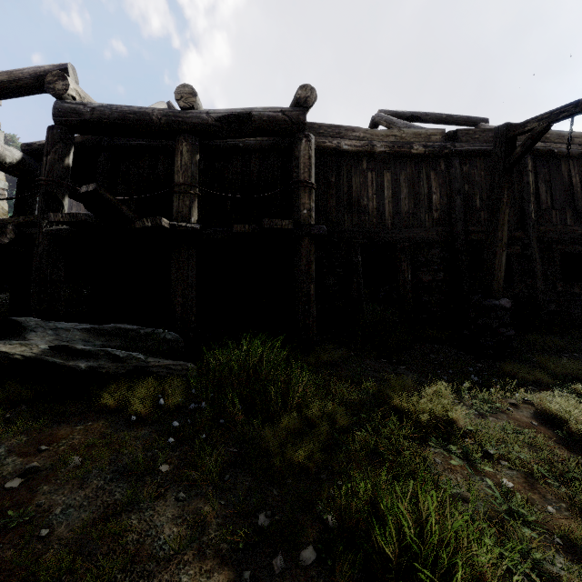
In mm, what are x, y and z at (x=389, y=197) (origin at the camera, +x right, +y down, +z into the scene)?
(2811, -2655, 8289)

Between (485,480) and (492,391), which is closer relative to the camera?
(485,480)

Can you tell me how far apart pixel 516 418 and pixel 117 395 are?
5.15 m

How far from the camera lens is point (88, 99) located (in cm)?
581

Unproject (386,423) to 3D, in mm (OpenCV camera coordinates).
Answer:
(1071, 1491, 3279)

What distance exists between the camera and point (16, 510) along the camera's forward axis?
208cm

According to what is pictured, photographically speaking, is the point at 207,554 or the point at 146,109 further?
the point at 146,109

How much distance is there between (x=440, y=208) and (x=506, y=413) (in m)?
6.18

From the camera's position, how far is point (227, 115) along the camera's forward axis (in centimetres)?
546

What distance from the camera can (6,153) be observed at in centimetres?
660

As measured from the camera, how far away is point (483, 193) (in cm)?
862

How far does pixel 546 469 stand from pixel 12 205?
47.4 metres

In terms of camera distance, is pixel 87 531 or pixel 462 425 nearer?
pixel 87 531

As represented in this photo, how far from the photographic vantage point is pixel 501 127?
587 cm

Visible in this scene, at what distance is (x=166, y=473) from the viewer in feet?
8.29

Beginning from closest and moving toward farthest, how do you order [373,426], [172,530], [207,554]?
[207,554], [172,530], [373,426]

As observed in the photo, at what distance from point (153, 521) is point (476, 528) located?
2.27 m

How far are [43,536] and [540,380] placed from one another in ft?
22.7

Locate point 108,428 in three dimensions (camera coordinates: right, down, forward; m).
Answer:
(-1.93, 1.46, 3.08)

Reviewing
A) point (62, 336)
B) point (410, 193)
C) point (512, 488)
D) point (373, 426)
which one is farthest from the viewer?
point (410, 193)

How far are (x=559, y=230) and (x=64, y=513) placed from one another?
12477mm

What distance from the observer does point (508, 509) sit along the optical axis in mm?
2408

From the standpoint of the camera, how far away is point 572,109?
15.4 ft
